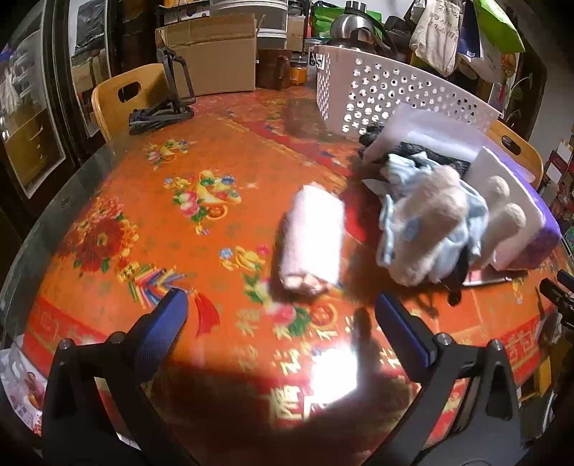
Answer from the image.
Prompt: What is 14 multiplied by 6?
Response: 14 multiplied by 6 is 84.

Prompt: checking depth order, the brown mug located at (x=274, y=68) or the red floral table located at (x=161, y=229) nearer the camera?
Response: The red floral table.

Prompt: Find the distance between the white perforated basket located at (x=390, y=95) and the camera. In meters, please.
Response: 0.205 m.

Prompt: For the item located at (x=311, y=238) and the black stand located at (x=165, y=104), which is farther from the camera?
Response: The black stand.

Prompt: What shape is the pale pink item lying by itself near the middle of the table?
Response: It is roughly an oblong with rounded ends.

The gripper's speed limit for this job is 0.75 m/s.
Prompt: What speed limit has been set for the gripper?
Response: The speed limit is 0.75 m/s.

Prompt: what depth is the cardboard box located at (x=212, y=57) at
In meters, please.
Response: 0.363 m.

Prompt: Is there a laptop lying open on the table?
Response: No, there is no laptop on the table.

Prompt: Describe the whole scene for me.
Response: A table with a shiny orange-red floral cover fills most of the view, with a small pale pink item lying by itself in the middle. Crumpled fabric, including a spotted piece, is piled on the right, and a white perforated basket and a cardboard box stand toward the back. Dark gripper fingers reach in from the lower edges.

